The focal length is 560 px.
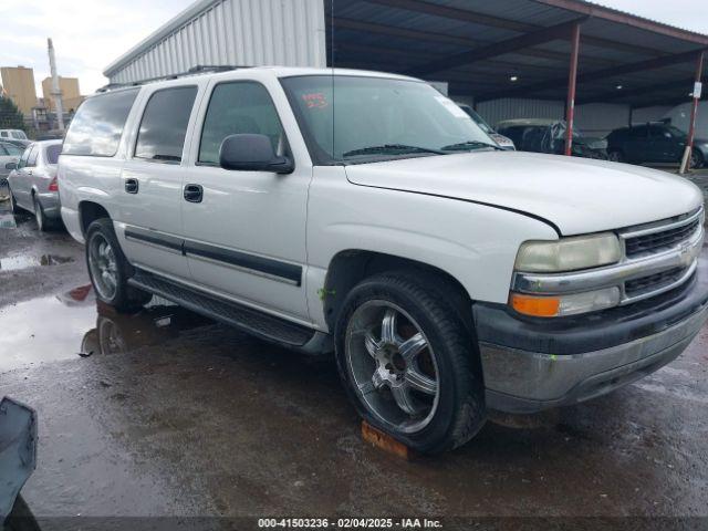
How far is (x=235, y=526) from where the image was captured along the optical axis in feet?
7.52

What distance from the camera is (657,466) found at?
2.65m

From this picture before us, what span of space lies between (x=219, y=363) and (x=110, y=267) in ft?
6.01

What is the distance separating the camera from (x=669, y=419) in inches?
121

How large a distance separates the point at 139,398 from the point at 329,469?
1445 millimetres

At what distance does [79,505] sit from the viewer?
2441 mm

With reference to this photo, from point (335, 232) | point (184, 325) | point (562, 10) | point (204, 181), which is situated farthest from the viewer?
point (562, 10)

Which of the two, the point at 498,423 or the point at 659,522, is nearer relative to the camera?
the point at 659,522

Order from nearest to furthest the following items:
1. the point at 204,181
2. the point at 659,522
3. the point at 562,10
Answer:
the point at 659,522, the point at 204,181, the point at 562,10

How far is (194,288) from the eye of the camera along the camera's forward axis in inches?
160

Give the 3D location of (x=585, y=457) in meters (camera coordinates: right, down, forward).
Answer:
(1.13, 0.94, 2.74)

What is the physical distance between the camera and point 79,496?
2500mm

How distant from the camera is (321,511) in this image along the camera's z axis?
2.37 metres

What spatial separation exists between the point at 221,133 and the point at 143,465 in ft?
6.73

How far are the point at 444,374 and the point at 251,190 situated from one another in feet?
5.16

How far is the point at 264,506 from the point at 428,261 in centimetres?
126

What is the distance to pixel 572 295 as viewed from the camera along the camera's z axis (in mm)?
2201

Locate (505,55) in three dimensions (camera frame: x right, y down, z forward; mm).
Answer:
(4890, -6789, 18172)

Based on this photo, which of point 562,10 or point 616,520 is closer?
point 616,520

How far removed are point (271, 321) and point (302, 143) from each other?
1093mm

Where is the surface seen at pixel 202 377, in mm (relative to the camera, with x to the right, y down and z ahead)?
(-1007, 749, 3742)

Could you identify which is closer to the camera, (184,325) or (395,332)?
(395,332)

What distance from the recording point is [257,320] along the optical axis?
137 inches
